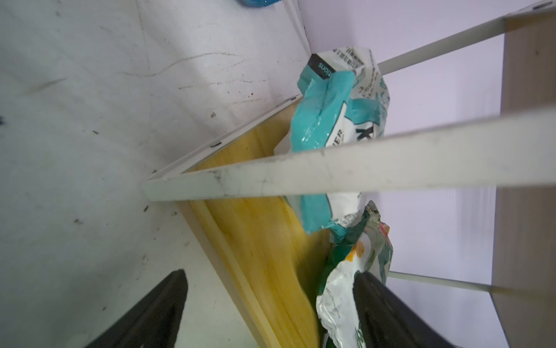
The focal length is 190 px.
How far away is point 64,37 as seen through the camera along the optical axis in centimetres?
9.2

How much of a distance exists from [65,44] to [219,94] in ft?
0.306

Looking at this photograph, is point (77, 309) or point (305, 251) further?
point (305, 251)

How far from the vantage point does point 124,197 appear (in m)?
0.106

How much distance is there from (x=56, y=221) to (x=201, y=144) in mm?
86

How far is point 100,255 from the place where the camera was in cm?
9.6

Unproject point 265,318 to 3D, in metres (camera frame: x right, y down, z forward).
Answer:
(-0.006, 0.095, 0.136)

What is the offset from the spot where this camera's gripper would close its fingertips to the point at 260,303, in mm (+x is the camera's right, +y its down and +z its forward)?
(-9, 34, 38)

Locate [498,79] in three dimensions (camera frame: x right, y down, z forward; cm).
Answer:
(32.0, -12.2, 27.8)

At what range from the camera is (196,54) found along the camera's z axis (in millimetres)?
154

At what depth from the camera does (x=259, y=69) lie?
22.3 centimetres

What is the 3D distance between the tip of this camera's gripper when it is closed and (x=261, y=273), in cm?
4.7

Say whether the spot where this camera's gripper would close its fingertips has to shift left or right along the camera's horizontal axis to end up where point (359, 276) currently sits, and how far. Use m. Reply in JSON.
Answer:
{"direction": "right", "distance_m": 0.040}

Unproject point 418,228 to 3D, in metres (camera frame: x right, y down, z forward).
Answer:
(0.332, 0.122, 0.447)

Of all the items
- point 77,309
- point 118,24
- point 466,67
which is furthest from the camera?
point 466,67

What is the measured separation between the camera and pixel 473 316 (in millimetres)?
512

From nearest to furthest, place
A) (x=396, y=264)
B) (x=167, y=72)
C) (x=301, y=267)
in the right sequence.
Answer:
(x=167, y=72) < (x=301, y=267) < (x=396, y=264)

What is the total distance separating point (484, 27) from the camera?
0.260 meters

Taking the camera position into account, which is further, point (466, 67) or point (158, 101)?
point (466, 67)

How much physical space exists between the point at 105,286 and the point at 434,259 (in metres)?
0.619

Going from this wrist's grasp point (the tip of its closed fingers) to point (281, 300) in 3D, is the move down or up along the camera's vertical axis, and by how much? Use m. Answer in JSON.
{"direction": "down", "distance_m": 0.044}

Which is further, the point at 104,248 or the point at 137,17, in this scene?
the point at 137,17

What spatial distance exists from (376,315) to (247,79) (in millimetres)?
202

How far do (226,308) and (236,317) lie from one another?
0.015 m

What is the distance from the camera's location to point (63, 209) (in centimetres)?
8.7

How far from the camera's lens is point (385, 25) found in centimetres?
30.1

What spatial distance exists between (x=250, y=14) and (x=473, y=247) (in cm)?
58.5
